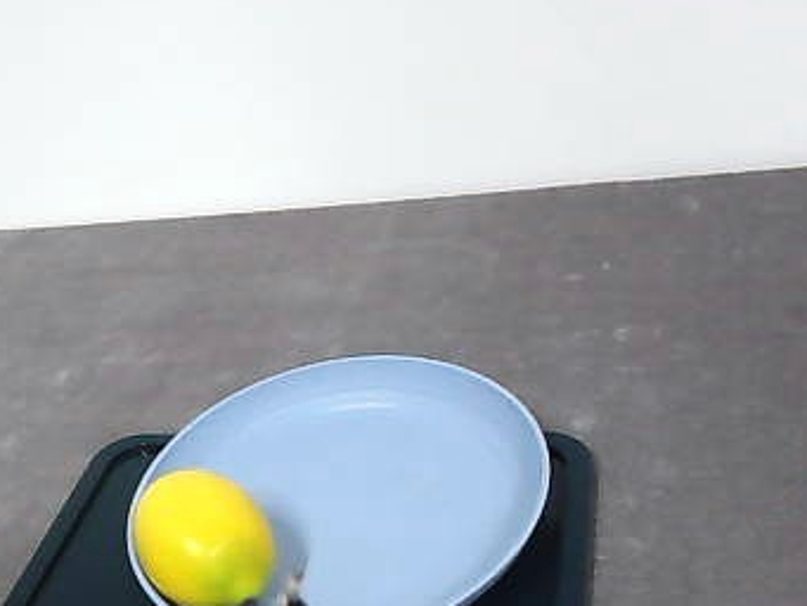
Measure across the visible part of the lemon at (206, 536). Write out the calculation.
True size ~ 5.6 cm
Edges: (156, 587), (248, 495)
Size in the image = sqrt((248 - 156)**2 + (587 - 495)**2) = 130 px
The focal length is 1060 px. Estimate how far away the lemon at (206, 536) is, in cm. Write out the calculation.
Distance from the camera = focal length * true size / size in the image = 1060 * 5.6 / 130 = 45.7 cm
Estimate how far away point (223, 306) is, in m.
0.725
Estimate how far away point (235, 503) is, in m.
0.465
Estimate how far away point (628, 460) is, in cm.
51.6
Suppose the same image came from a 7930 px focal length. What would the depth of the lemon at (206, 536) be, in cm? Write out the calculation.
Distance from the camera = focal length * true size / size in the image = 7930 * 5.6 / 130 = 341.6 cm
